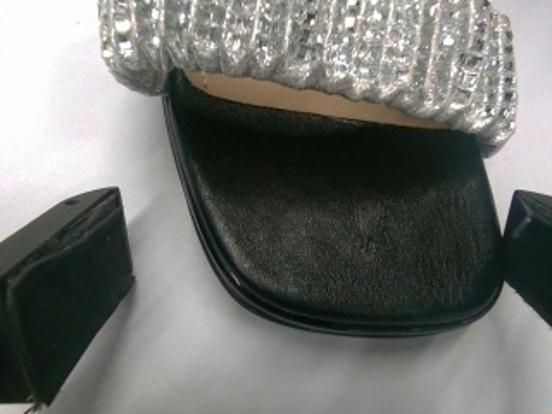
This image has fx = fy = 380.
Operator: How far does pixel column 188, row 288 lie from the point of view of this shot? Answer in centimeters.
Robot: 9.9 cm
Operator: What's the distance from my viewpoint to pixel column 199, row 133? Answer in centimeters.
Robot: 9.2 cm
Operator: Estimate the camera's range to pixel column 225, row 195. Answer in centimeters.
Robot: 8.7 cm
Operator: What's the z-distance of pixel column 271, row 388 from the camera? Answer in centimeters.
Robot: 9.4 cm
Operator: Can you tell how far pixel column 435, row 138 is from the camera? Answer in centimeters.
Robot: 9.8 cm
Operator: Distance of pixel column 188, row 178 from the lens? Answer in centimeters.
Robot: 9.0 cm
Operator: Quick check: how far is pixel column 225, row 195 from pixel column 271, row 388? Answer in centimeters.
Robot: 5.0 cm
